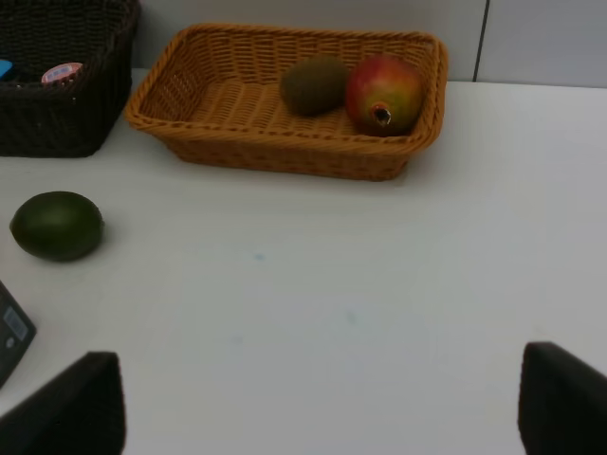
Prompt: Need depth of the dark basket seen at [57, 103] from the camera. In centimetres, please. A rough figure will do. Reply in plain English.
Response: About 54 cm.

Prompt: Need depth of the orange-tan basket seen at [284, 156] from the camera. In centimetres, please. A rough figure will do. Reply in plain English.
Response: About 55 cm.

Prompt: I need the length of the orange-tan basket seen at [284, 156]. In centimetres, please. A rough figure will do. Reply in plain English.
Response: Roughly 30 cm at its longest.

